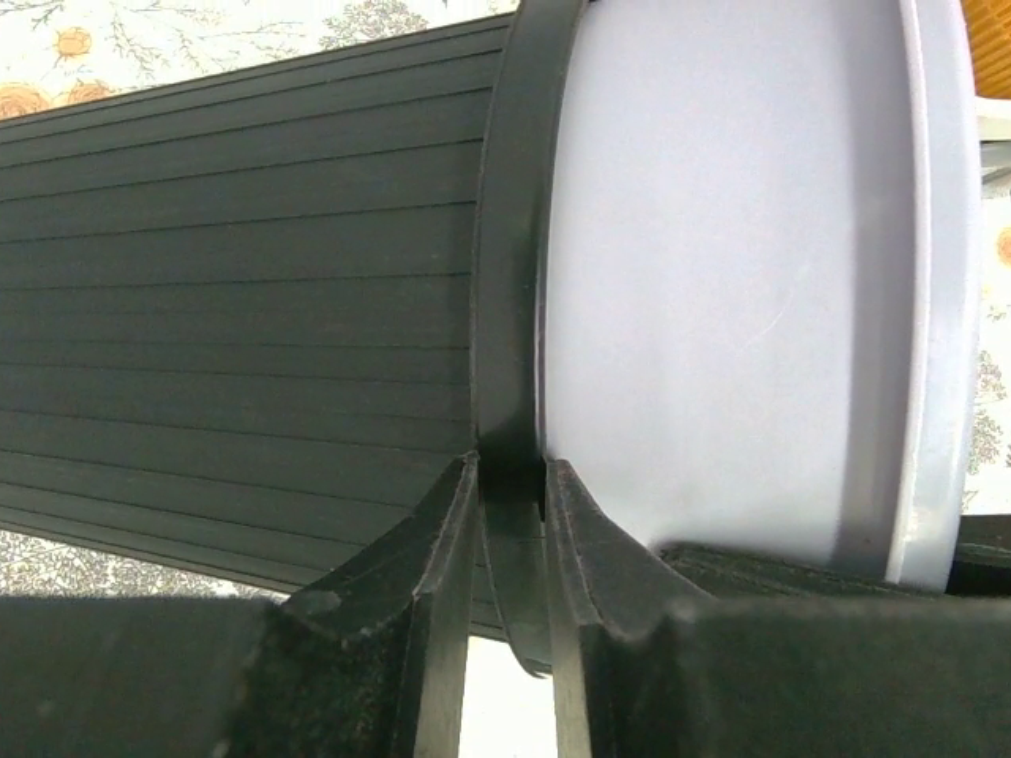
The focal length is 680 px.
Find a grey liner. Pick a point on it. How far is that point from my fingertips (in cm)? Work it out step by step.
Where the fingertips would meet: pixel (512, 472), depth ≈ 14.9 cm
Grey liner: pixel (719, 285), depth ≈ 13.4 cm
Ahead = object depth − fingertip depth = 13.4 − 14.9 = -1.5 cm
Right of the fingertips ≈ 4.1 cm
Down from the fingertips ≈ -3.9 cm
Straight-line distance = √(ahead² + right² + down²) = √((-1.5)² + 4.1² + (-3.9)²) = 5.9 cm
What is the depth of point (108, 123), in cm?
21.6
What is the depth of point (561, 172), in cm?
14.4
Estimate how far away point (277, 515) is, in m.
0.178
